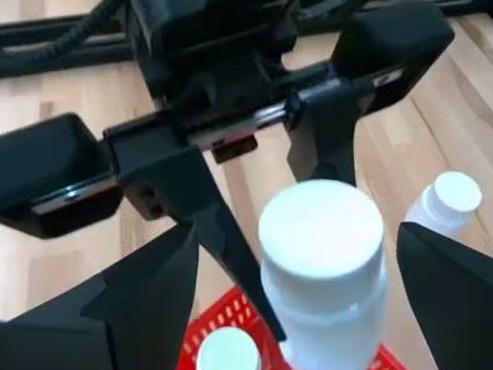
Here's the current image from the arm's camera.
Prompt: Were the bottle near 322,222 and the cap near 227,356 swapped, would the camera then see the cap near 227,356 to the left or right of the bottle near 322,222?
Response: Right

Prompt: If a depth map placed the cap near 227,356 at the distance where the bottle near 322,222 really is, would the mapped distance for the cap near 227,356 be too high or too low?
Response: Too low

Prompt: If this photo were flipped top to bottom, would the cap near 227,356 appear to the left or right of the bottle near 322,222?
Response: Left

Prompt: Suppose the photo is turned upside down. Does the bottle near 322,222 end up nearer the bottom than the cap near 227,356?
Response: Yes

